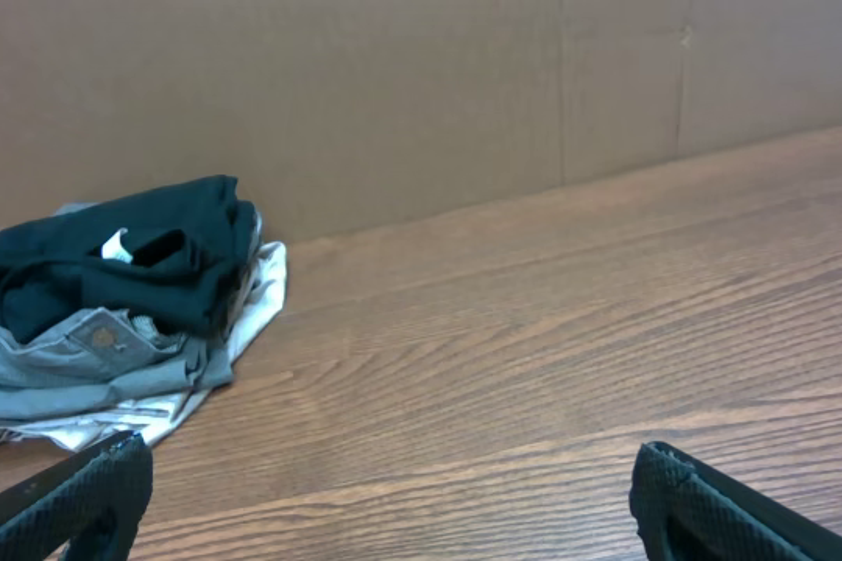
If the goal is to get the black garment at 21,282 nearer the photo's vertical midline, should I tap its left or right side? left
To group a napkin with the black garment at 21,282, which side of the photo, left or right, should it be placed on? left
